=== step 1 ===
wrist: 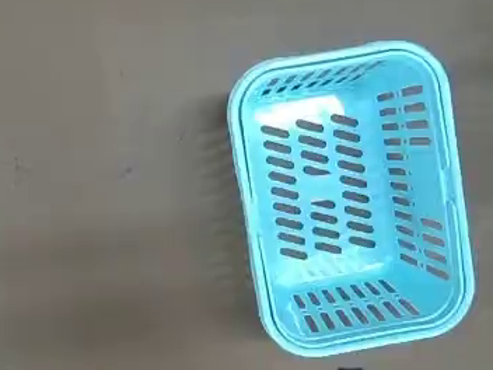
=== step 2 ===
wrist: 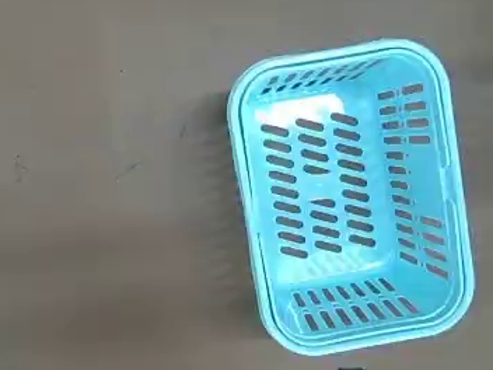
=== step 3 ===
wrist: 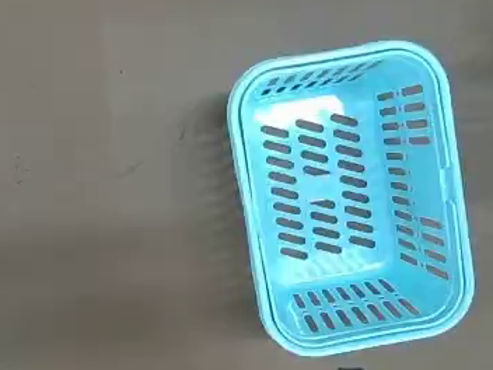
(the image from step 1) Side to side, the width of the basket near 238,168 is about 20 centimeters.
